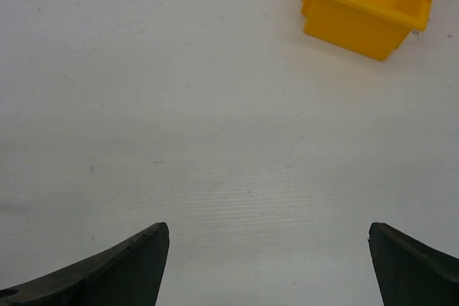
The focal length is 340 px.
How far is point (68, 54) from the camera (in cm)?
34.1
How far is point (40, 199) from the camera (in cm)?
31.1
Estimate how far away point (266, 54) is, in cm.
37.0
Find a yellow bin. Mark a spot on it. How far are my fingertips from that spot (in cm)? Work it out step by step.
Where the fingertips would meet: pixel (271, 224), depth ≈ 14.9 cm
Yellow bin: pixel (364, 12), depth ≈ 32.9 cm
Forward = object depth − fingertip depth = 32.9 − 14.9 = 18.0 cm
Right of the fingertips ≈ 9.0 cm
Down from the fingertips ≈ -18.6 cm
Total distance = √(forward² + right² + down²) = √(18.0² + 9.0² + (-18.6)²) = 27.4 cm
